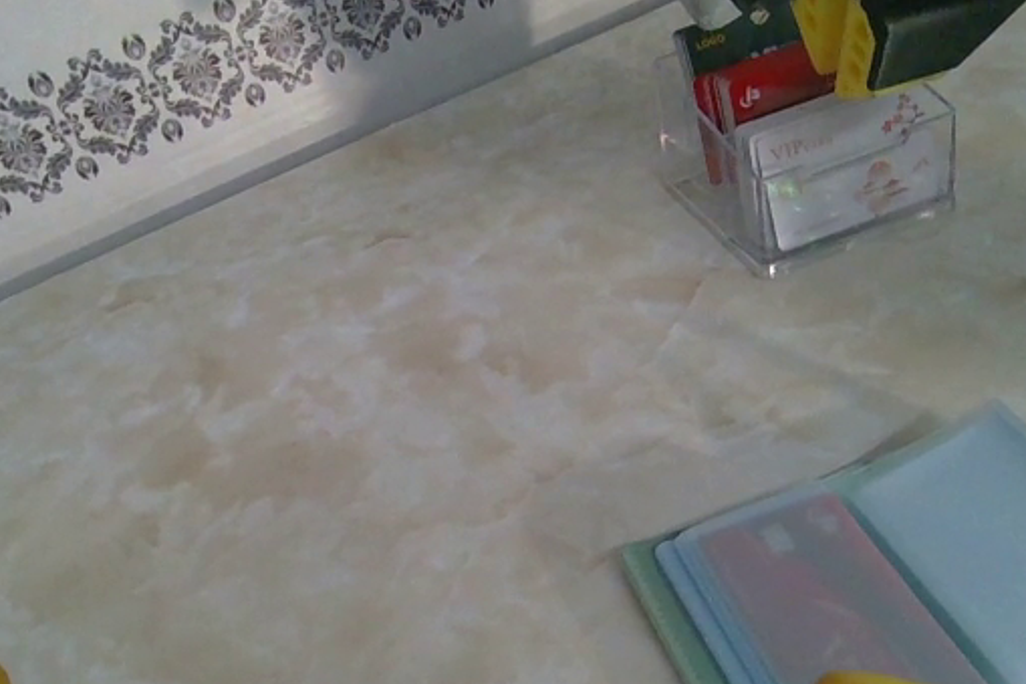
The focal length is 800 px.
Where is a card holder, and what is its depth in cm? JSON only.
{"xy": [825, 170], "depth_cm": 37.1}
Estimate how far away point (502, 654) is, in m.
0.29
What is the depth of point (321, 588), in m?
0.32
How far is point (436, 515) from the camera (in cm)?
33.2
